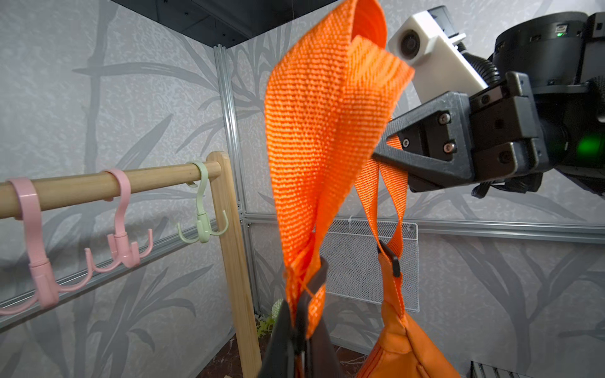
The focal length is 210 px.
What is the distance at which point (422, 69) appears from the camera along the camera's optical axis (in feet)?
0.633

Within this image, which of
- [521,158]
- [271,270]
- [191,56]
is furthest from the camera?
[271,270]

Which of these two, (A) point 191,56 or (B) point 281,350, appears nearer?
(B) point 281,350

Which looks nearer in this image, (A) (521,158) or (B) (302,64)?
(B) (302,64)

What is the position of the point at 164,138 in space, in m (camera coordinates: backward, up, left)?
(-0.592, 0.131, 0.380)

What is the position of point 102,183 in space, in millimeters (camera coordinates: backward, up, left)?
(-233, 4, 219)

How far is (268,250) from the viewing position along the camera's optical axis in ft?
2.726

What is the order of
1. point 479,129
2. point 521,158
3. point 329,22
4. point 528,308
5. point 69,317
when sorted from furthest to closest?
point 528,308
point 69,317
point 479,129
point 521,158
point 329,22

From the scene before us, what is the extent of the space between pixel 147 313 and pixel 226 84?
0.694 meters

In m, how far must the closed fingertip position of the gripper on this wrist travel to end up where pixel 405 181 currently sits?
0.117

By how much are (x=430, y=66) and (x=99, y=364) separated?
2.531 ft

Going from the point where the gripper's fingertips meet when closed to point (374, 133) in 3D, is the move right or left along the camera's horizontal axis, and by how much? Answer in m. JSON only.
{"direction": "right", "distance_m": 0.021}

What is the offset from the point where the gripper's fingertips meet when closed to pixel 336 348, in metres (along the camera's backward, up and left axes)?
(-0.563, -0.417, -0.109)

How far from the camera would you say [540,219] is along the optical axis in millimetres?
465

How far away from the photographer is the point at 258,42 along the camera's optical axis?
695mm

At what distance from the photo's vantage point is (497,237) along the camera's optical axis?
479mm

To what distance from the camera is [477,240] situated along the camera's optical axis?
0.522 metres

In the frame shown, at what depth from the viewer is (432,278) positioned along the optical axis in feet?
1.913

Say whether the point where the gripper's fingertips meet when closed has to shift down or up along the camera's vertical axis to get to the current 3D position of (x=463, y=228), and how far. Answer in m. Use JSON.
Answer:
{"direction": "down", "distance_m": 0.040}

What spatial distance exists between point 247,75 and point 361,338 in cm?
92.3

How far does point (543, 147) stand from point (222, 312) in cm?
88.2

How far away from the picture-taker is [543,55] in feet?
0.570

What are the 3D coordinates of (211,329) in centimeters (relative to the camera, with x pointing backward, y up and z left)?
(-71.7, -44.9, 30.3)

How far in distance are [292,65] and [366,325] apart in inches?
31.89

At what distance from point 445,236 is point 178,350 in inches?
31.65

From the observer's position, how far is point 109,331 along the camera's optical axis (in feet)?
1.564

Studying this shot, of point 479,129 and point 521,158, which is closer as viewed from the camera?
point 521,158
